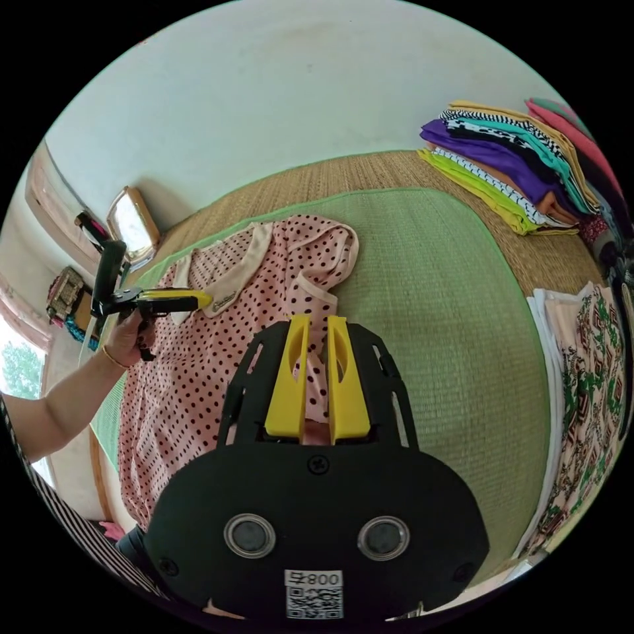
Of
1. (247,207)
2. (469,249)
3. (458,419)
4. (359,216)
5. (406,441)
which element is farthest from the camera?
(247,207)

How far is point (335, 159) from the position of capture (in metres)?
0.466

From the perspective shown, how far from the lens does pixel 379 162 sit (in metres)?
0.403

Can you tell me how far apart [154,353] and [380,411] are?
0.486 m

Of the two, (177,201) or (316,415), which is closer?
(316,415)

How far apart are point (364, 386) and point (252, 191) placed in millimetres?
679

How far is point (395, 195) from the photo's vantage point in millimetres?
313

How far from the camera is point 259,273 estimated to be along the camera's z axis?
0.313 metres

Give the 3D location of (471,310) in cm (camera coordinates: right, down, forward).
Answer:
(19.1, -1.5, 18.6)

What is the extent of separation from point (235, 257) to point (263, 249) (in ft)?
0.243

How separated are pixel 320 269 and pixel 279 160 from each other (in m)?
0.549

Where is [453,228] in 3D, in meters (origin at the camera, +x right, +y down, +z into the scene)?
(0.228, -0.158, 0.243)

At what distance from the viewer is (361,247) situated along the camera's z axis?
0.271m

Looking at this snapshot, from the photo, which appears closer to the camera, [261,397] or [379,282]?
[261,397]

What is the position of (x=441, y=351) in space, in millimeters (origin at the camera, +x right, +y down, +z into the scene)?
(137, 33, 180)

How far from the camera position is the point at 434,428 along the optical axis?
0.149m

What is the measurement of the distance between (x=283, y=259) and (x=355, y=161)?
1.433 feet

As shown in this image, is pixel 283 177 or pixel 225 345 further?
pixel 283 177

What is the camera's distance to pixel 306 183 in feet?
1.405

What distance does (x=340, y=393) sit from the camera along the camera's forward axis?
0.236 feet

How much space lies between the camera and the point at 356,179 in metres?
0.379

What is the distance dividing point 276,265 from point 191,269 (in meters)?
0.293

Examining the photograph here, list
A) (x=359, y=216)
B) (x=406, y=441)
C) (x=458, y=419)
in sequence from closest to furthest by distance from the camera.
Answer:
1. (x=406, y=441)
2. (x=458, y=419)
3. (x=359, y=216)
